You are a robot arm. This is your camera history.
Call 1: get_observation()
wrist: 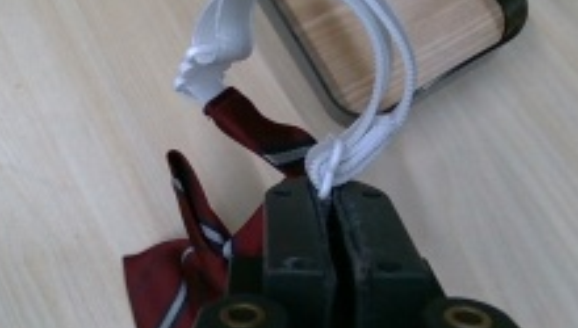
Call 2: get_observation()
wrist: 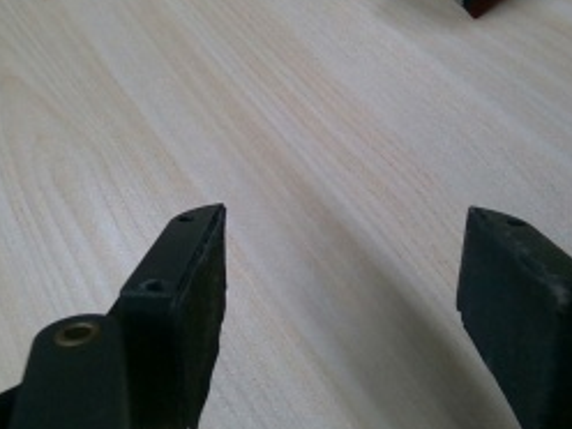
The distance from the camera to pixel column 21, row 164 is 18.4 cm.
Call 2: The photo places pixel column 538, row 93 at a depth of 14.3 cm.
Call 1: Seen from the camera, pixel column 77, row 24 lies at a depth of 28.6 cm.
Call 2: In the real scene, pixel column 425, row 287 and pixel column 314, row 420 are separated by 4.6 cm, point to point.
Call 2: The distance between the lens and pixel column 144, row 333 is 6.9 cm.
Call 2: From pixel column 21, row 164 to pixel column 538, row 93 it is 17.6 cm.
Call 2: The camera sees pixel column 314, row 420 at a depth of 13.2 cm.
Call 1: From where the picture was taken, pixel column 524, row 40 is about 28.9 cm away.
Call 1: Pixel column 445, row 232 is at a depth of 27.5 cm.
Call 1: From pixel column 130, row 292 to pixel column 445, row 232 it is 15.2 cm.
